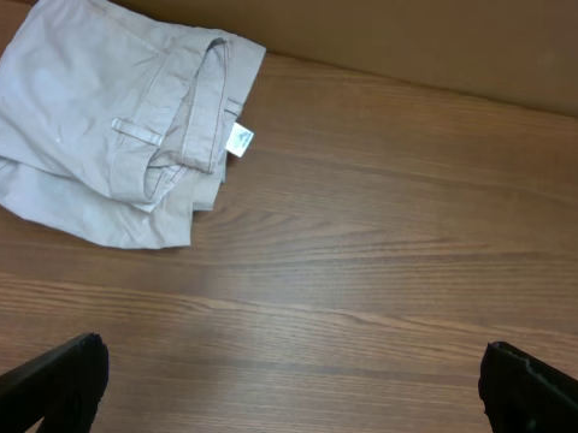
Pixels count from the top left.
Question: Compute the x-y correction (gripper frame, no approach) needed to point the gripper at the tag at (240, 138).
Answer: 0.072 meters left, 0.056 meters down

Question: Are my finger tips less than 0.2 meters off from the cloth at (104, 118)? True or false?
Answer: false

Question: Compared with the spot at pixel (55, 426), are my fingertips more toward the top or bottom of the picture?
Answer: top

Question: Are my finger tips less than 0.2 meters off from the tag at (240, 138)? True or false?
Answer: false

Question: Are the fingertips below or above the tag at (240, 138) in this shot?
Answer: below

